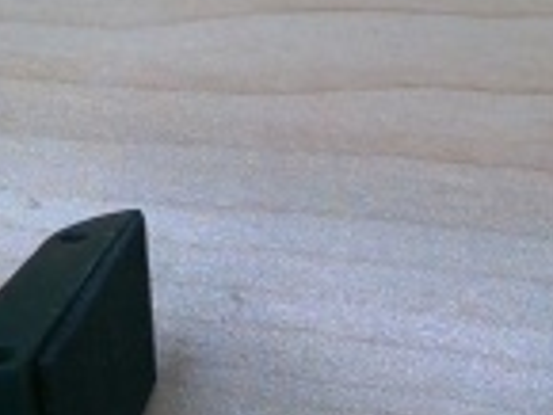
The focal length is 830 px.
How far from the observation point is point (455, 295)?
11.3 cm

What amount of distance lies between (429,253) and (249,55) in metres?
0.045

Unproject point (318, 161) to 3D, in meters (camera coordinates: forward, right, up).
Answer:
(0.125, 0.007, 0.007)

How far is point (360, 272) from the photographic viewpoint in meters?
0.116

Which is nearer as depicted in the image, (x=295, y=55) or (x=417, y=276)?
(x=417, y=276)

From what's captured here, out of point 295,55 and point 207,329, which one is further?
point 295,55

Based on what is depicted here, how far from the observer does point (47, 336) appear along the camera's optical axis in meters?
0.069

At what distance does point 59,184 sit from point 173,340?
0.031 m

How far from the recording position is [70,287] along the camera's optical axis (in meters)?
0.077

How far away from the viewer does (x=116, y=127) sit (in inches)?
5.12

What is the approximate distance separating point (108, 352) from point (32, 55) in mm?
73

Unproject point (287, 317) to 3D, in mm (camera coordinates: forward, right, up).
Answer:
(113, 2, -15)

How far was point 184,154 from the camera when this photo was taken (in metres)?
0.127

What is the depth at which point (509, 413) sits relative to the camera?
0.342 feet

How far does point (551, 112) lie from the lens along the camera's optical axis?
12.8cm

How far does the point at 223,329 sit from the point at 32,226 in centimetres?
3.2

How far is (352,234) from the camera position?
0.119 m

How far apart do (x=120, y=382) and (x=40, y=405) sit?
18 millimetres

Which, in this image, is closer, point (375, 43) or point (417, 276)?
point (417, 276)

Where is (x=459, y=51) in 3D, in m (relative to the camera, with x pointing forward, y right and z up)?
(0.135, 0.030, 0.026)
